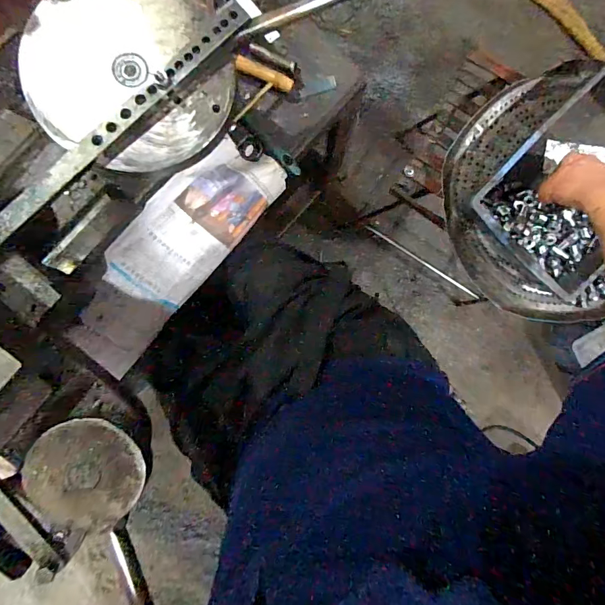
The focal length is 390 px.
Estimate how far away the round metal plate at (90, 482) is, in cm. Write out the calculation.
Edge pixels: (20, 475), (146, 475)
Real size ≈ 11.1 cm
Size in pixels = 146 - 20 = 126 px
Distance = focal length × real size / size in pixels = 390 × 11.1 / 126 = 34.4 cm
